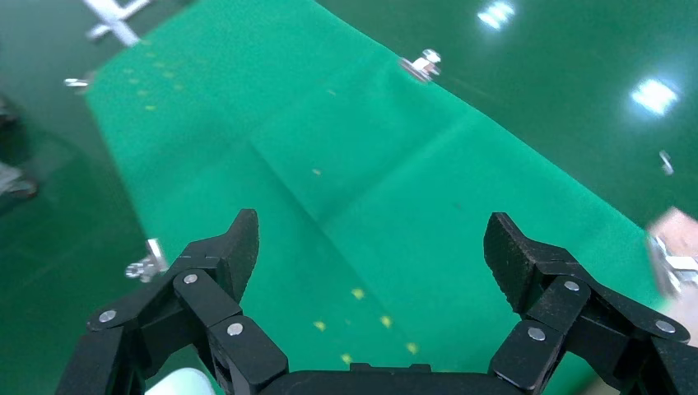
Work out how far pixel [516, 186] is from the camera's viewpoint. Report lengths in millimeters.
510 millimetres.

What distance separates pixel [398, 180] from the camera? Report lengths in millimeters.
560 millimetres.

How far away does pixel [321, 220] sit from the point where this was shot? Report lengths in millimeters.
569 millimetres.

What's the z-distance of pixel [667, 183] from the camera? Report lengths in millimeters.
465 millimetres.

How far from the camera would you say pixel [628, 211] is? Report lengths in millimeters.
465 millimetres.

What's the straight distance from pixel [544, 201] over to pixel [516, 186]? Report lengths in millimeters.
41 millimetres.

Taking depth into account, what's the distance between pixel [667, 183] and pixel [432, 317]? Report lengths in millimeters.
354 millimetres.

